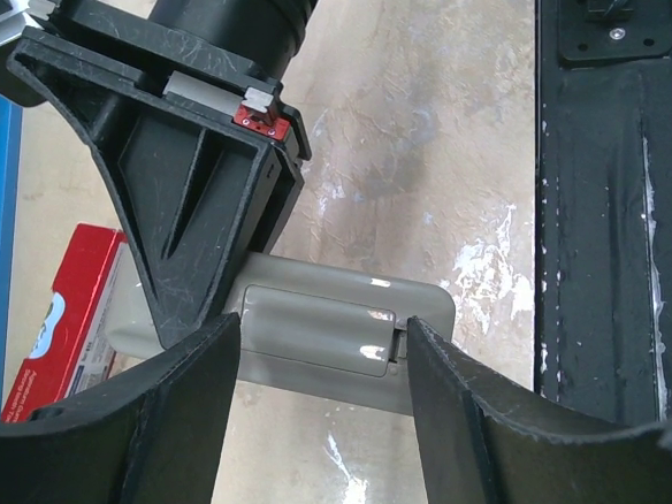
> Judging from the image, how far is the spot at (x=139, y=353) from the spot at (x=504, y=472)?
A) 85 millimetres B) 145 millimetres
B)
> What depth does the camera see the spot at (x=313, y=346) at?
A) 16 millimetres B) 73 millimetres C) 35 millimetres D) 155 millimetres
D)
> Which is nearer in depth, the spot at (x=140, y=435) or the spot at (x=394, y=256)?
A) the spot at (x=140, y=435) B) the spot at (x=394, y=256)
A)
> Find the distance between the spot at (x=76, y=337) and the camera.
A) 308 millimetres B) 210 millimetres
A)
> I wonder if the spot at (x=139, y=353) is further away from the camera than the spot at (x=364, y=486).
A) Yes B) No
B)
